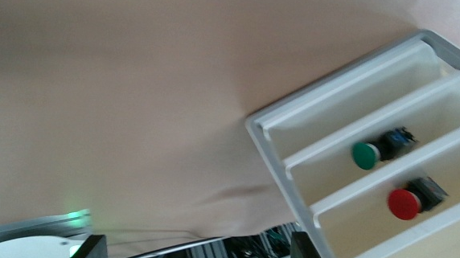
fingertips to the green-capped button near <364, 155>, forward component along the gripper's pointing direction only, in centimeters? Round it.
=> roughly 25 cm
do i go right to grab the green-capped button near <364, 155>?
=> yes
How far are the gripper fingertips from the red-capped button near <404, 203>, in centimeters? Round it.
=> roughly 32 cm
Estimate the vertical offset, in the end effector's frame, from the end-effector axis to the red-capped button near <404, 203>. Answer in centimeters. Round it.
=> down: 6 cm
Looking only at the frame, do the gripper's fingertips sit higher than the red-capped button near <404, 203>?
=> no
